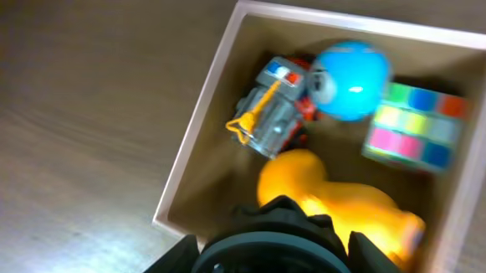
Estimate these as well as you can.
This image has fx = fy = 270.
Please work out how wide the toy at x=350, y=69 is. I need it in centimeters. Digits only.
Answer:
5.4
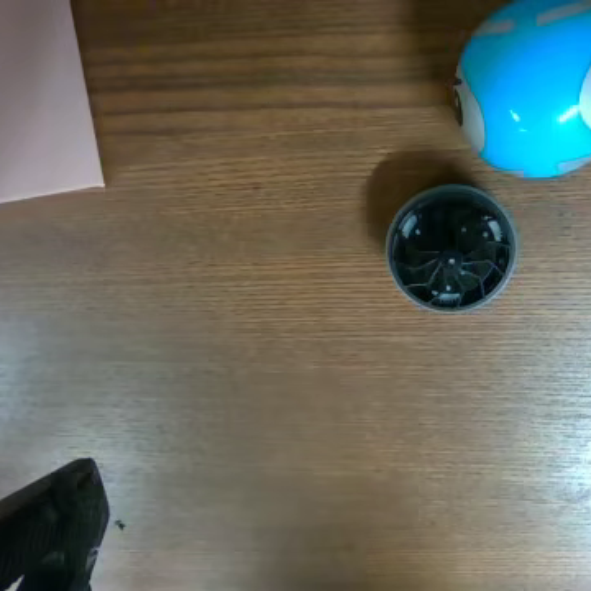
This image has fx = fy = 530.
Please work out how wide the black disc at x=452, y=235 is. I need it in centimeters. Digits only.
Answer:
5.0
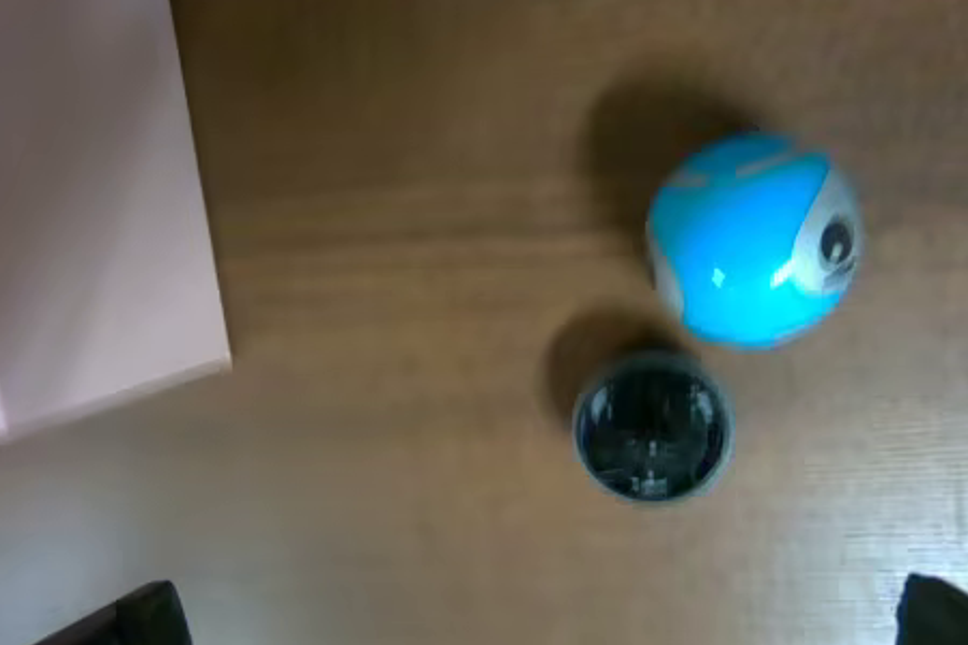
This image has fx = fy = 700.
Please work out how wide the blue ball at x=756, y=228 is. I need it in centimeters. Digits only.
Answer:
5.6
